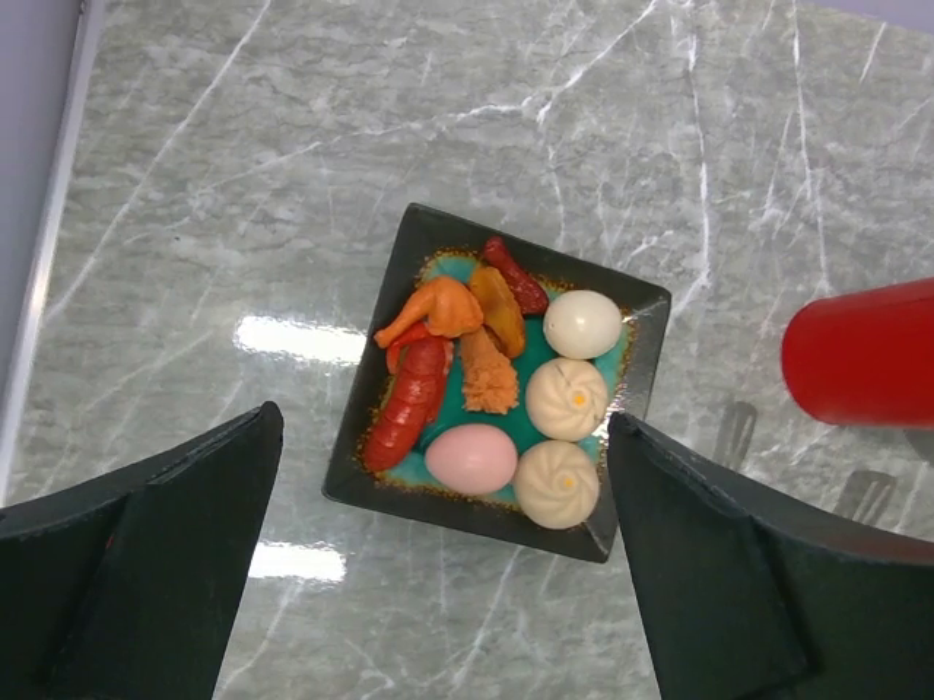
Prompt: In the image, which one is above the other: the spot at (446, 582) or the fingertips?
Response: the fingertips

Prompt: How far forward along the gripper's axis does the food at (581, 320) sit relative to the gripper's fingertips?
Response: roughly 7 in

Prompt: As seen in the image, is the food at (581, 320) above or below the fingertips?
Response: above

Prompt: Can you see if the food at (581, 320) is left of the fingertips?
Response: no

